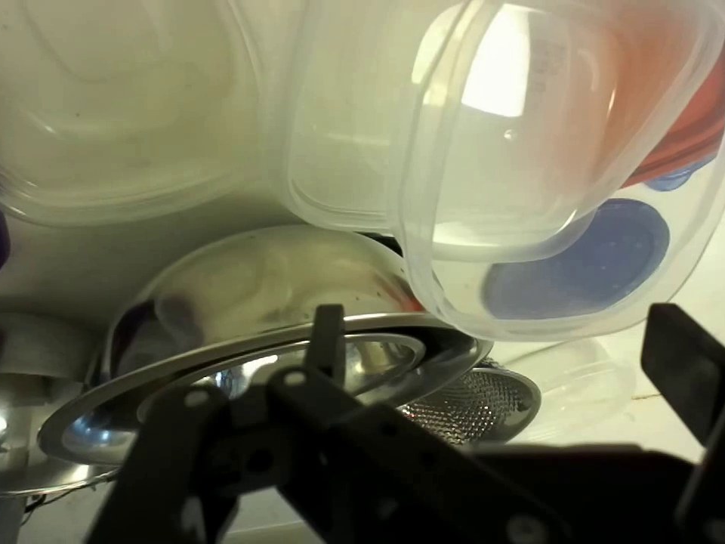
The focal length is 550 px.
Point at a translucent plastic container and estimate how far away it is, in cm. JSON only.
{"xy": [495, 103], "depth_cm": 30.1}
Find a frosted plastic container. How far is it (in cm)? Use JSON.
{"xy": [81, 100], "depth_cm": 31.3}
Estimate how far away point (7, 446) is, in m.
0.45
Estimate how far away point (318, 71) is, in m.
0.33
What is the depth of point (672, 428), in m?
0.88
